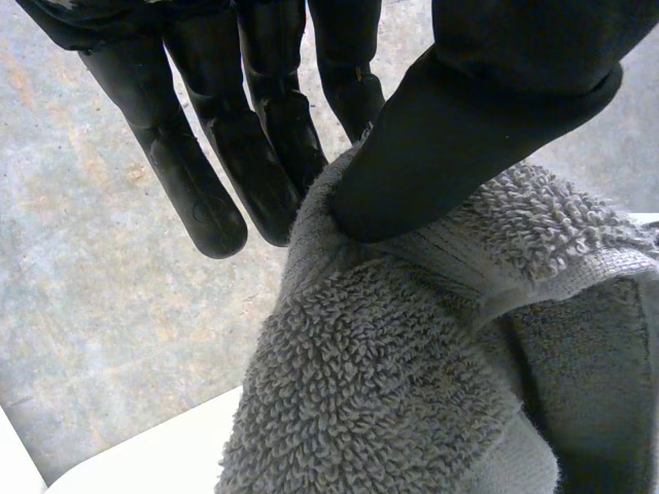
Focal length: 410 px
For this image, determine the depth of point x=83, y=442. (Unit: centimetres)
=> From the viewpoint of this photo, point x=83, y=442 is 66.4 cm away.
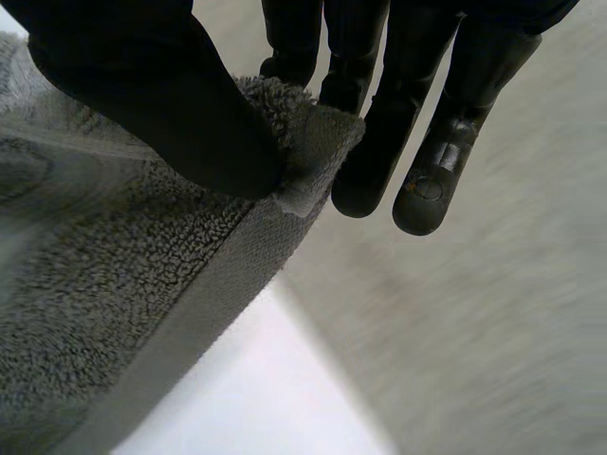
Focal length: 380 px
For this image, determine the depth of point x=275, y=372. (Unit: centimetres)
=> From the viewpoint of this photo, point x=275, y=372 is 50.5 cm away.
